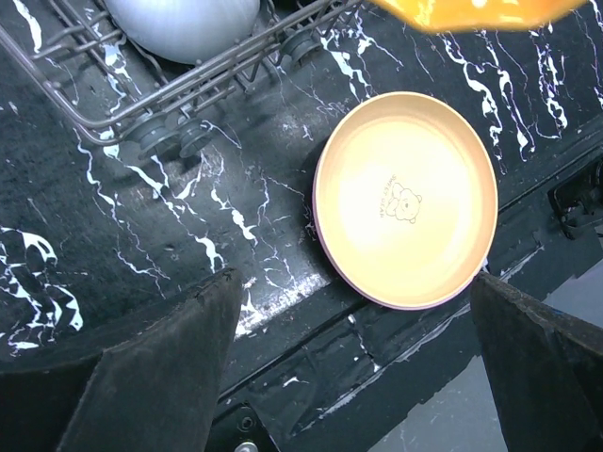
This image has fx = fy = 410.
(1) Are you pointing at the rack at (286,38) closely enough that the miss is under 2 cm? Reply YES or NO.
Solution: NO
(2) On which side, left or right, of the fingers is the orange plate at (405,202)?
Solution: right
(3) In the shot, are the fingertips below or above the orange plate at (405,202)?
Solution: below
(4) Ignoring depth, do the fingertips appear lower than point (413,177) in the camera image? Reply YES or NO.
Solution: YES
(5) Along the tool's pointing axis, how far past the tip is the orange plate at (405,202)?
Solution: around 19.4 cm
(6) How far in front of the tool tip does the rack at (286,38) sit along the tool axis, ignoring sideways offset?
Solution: around 20.3 cm
